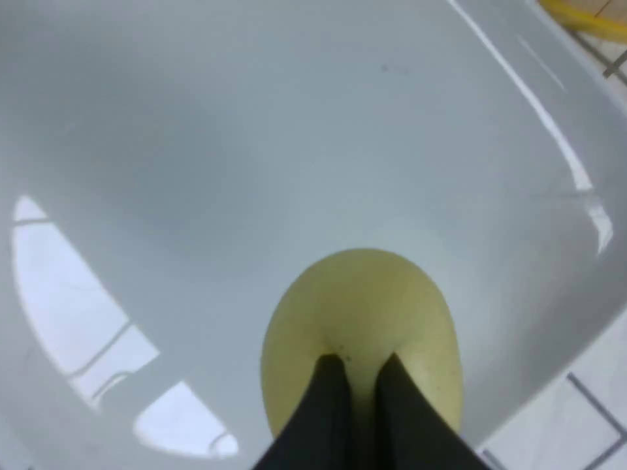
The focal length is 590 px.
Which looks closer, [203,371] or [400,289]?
[400,289]

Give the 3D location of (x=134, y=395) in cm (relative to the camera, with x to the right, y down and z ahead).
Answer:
(-7.7, 6.9, 25.6)

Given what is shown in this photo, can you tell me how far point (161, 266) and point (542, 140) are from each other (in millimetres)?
160

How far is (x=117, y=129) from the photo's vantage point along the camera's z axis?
0.257 metres

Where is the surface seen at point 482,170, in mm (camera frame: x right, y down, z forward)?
(64, -24, 222)

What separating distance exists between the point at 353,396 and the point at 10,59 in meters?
0.232

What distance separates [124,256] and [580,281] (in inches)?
7.26

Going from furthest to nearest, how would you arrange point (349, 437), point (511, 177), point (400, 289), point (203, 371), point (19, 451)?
point (19, 451), point (203, 371), point (511, 177), point (400, 289), point (349, 437)

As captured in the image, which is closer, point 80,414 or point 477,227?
point 477,227

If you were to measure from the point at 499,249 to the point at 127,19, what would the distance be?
17.9cm

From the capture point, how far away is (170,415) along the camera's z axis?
0.253 m

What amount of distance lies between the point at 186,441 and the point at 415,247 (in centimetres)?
12.6

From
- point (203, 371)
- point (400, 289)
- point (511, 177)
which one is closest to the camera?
point (400, 289)

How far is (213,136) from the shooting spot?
24.8 cm

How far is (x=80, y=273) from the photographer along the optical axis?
0.857 feet

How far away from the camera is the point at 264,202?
0.798 feet

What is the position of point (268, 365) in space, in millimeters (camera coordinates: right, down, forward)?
(-10, 29, 129)

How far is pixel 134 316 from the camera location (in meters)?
0.256

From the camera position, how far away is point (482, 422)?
0.744 ft

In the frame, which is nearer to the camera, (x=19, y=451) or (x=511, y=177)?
(x=511, y=177)

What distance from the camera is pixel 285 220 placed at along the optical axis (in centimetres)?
24.1

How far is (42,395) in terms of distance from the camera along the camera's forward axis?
0.873 ft

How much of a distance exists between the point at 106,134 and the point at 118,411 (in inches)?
4.70
